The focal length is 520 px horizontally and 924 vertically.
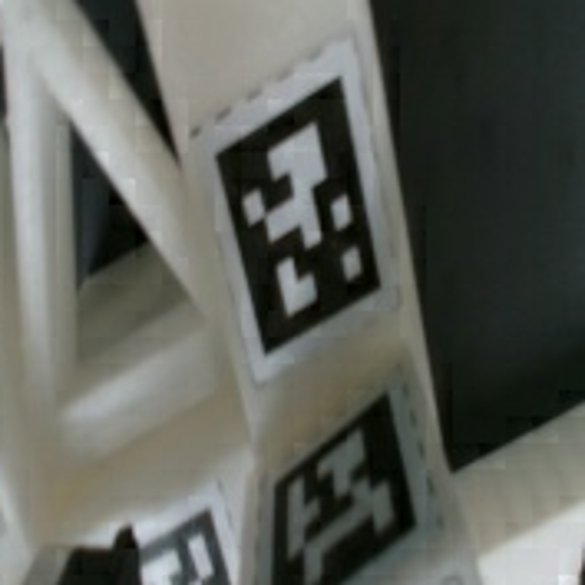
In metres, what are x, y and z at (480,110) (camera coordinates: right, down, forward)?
(0.064, -0.035, 0.174)

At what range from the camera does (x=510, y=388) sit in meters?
0.198

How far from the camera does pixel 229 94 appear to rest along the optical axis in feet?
0.305

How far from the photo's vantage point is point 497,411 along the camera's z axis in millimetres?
200

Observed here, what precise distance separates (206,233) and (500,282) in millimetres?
129

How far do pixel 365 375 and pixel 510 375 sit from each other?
11.8 centimetres

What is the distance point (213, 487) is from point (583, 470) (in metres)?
0.146

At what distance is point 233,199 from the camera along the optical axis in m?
0.097

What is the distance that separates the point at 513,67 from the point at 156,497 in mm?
136

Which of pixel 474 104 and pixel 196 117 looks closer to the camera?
pixel 196 117

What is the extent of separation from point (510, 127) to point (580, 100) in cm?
2.4

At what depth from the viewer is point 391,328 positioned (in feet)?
0.327

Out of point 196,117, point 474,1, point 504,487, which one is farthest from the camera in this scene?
point 504,487

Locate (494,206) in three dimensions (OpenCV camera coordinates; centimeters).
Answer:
(7.1, -1.7, 18.1)

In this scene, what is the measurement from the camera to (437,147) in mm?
177

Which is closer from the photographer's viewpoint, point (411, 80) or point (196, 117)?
point (196, 117)

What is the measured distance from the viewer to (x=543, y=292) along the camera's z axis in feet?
0.618

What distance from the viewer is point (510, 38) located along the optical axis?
169 millimetres

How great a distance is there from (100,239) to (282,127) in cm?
11.1

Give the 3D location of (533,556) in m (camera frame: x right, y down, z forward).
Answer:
(0.088, 0.054, 0.185)

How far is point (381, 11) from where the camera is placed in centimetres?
16.7

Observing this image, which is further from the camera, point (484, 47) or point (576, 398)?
point (576, 398)

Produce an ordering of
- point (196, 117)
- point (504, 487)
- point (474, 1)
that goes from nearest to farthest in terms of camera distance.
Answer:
point (196, 117) → point (474, 1) → point (504, 487)
